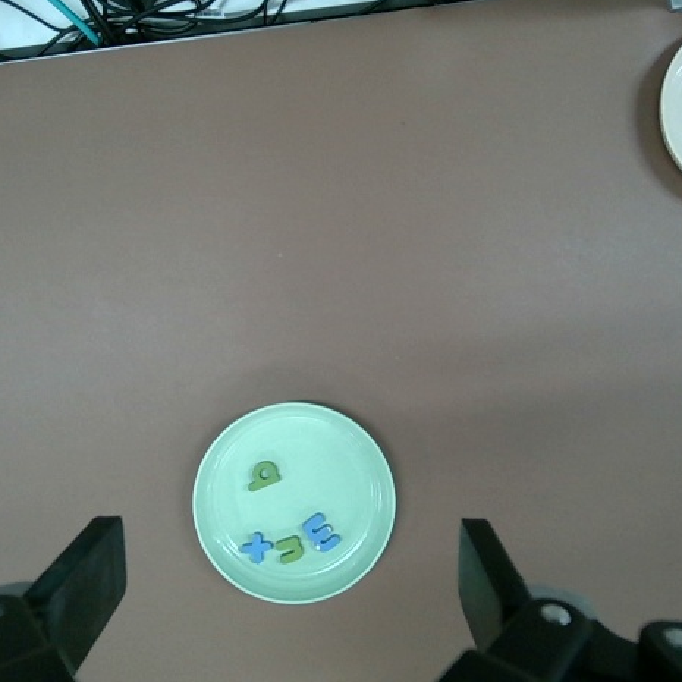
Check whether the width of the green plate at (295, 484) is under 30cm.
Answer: yes
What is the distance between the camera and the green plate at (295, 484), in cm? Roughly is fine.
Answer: 58cm
